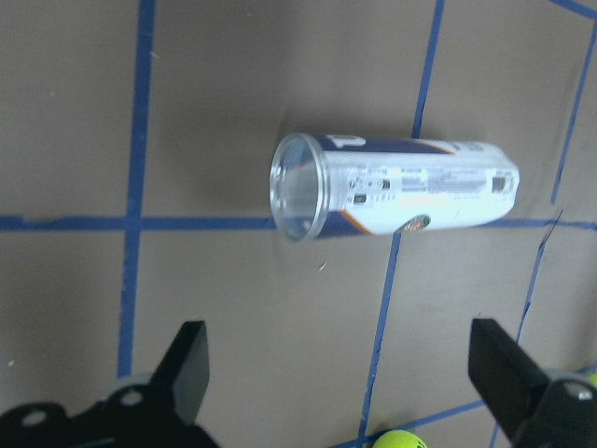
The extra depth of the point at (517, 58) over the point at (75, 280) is 0.158 m.
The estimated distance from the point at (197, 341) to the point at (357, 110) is 0.278 m.
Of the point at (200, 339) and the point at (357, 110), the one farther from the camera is the point at (357, 110).
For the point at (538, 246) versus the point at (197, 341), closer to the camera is the point at (197, 341).
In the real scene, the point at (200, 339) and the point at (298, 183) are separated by 0.196 m, point to point.
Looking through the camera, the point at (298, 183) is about 0.319 m away.
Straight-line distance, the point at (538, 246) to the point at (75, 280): 0.514 m.
